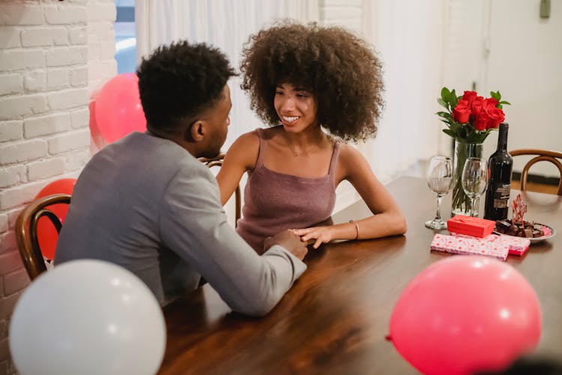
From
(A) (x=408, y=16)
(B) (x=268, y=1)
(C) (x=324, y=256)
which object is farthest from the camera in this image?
(A) (x=408, y=16)

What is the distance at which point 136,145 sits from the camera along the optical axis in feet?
4.49

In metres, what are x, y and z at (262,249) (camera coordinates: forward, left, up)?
(2.03, 0.06, -0.19)

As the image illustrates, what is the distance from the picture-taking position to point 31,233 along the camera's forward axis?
1570 millimetres

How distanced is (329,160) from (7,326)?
46.2 inches

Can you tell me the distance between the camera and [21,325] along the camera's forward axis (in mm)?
933

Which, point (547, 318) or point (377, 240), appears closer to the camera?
point (547, 318)

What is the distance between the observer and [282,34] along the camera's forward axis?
2.03 meters

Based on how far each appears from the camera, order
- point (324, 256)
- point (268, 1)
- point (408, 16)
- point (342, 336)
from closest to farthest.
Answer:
point (342, 336), point (324, 256), point (268, 1), point (408, 16)

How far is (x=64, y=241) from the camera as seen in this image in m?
1.38

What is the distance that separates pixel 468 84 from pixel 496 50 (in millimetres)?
362

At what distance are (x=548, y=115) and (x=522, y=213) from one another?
394cm

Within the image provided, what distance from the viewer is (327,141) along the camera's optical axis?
82.3 inches

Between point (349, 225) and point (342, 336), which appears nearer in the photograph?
point (342, 336)

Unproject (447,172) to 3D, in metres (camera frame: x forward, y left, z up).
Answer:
(1.94, -0.49, 0.04)

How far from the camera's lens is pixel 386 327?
1324 millimetres

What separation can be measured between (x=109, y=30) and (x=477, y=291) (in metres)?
2.21

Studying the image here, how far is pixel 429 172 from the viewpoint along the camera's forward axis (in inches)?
77.9

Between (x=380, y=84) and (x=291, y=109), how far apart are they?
38cm

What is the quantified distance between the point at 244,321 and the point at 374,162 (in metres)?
3.39

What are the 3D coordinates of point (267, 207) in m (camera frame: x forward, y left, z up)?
(2.01, 0.04, -0.06)

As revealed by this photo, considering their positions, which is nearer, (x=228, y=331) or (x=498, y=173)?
(x=228, y=331)

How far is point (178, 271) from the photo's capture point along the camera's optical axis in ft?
4.80
